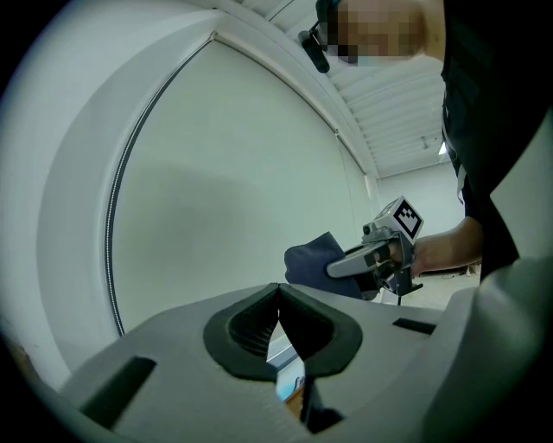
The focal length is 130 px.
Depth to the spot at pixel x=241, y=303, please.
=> It's 3.0 inches away.
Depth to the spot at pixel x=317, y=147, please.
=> It's 42.6 inches away.
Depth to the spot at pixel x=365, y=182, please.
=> It's 126.8 inches away.
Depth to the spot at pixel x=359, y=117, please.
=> It's 76.0 inches away.
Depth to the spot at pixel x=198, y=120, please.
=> It's 14.9 inches away.
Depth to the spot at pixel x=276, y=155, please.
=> It's 25.6 inches away.
